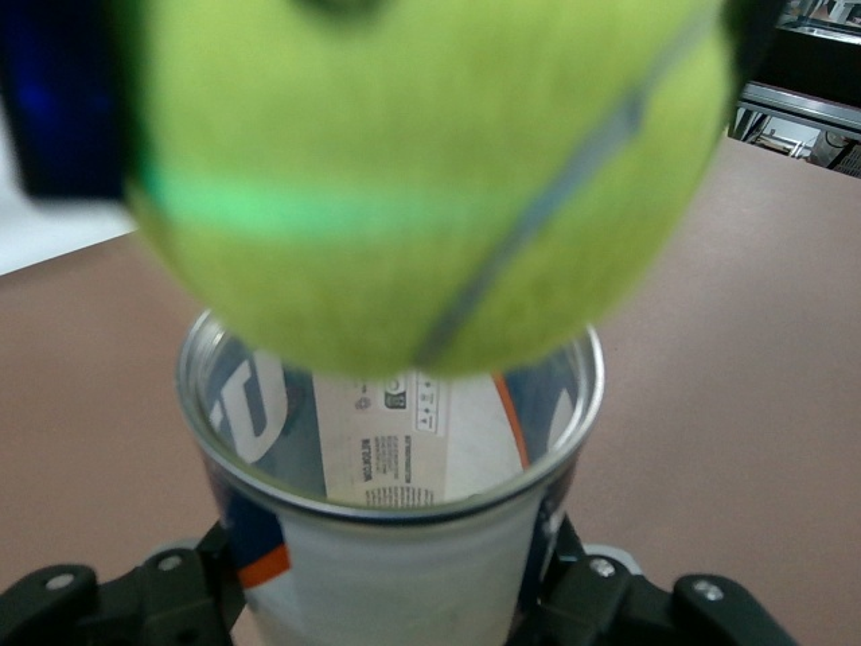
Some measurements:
Q1. distance from fingertips to the can at (392, 537)?
Options: 4.4 centimetres | 8.2 centimetres
A1. 8.2 centimetres

Q2. distance from fingertips to the held ball at (431, 175)?
Options: 44.0 centimetres | 12.8 centimetres | 29.2 centimetres | 19.3 centimetres
A2. 12.8 centimetres

